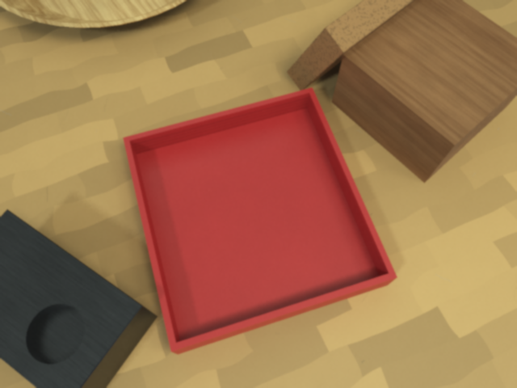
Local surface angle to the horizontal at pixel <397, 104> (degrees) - 89 deg
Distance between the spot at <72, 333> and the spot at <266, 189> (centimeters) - 14.4 cm
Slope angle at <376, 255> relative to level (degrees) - 89 deg
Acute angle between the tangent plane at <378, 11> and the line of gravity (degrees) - 67 deg
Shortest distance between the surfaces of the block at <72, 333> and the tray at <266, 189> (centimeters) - 0.6 cm
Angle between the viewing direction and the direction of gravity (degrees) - 24 deg
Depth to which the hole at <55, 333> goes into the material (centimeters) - 1.0 cm
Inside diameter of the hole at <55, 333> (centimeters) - 3.0 cm
